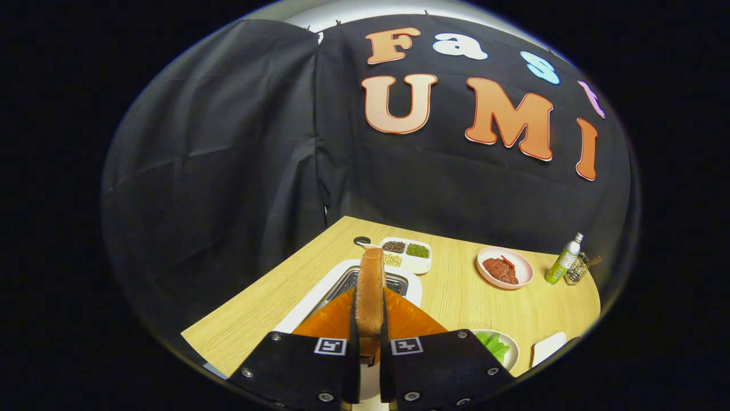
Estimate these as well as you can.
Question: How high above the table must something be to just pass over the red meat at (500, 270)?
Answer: It reaches 0.041 m.

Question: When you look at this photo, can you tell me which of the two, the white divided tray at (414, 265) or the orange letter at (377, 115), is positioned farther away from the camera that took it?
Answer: The orange letter is the farther one.

